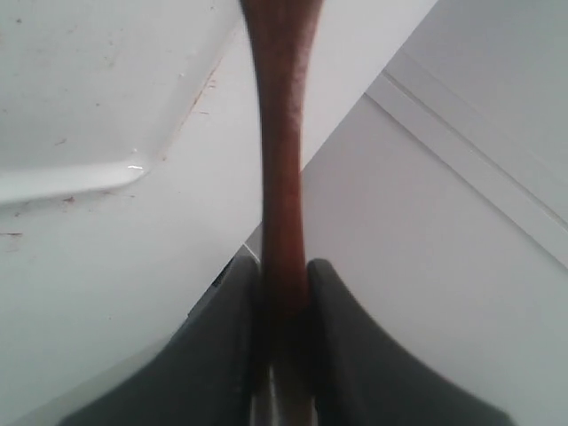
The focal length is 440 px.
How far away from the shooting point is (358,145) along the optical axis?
3.635ft

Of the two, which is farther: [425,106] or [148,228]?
[425,106]

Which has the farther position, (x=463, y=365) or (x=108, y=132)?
(x=463, y=365)

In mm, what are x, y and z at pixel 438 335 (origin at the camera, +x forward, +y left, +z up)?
(1031, -365, -332)

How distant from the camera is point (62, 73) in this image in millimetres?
246

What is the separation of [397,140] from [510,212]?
0.29 meters

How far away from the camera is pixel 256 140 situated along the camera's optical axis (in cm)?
47.4

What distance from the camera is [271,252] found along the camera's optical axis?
0.335 ft

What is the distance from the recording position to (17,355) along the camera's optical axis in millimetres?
429

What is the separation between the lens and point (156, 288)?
56.7 cm

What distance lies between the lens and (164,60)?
29.5 cm

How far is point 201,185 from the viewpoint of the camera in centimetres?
45.4

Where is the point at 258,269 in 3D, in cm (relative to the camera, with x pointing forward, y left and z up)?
(10.8, 0.6, -1.9)

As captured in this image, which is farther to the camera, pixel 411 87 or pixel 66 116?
pixel 411 87

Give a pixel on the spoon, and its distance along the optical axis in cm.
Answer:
[282,133], 9.9 cm

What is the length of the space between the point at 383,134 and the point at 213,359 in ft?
3.43

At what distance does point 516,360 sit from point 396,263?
1.045ft

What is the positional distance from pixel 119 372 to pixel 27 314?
1.163ft
